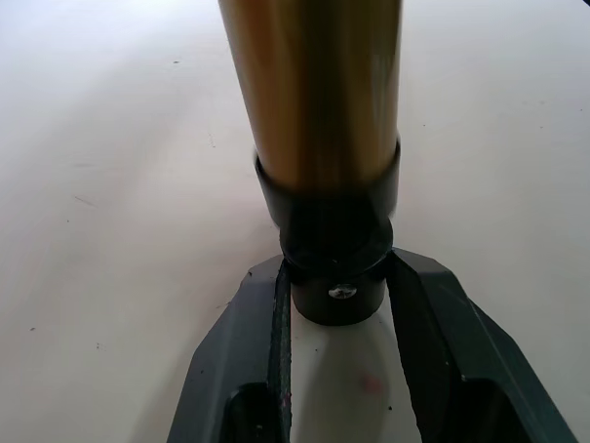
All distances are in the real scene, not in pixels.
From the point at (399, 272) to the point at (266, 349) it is 38 mm.
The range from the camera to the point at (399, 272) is 86 mm.
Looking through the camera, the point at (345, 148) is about 62 mm away.
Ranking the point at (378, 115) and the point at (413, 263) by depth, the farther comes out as the point at (413, 263).
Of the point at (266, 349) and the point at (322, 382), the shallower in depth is the point at (266, 349).
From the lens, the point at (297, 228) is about 78 mm away.
